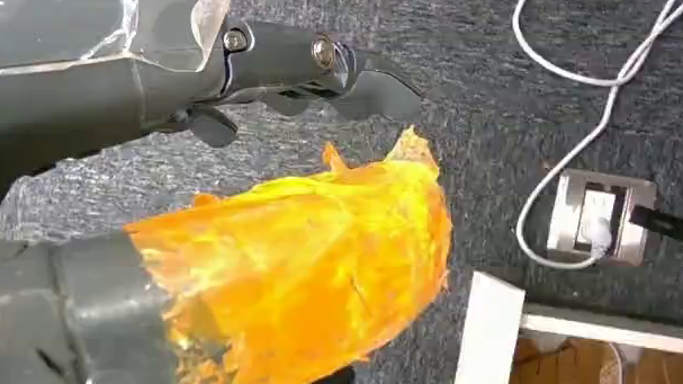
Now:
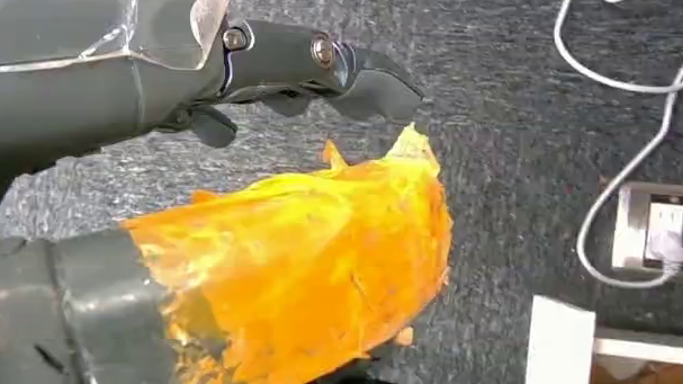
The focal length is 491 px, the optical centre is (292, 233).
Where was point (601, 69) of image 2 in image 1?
[553, 58]
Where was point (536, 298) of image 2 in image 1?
[475, 275]
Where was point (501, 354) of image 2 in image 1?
[440, 325]
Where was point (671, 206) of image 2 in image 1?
[603, 194]
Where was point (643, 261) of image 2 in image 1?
[574, 244]
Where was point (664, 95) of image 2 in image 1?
[608, 87]
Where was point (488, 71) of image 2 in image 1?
[448, 51]
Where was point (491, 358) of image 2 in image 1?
[430, 329]
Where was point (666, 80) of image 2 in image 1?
[611, 73]
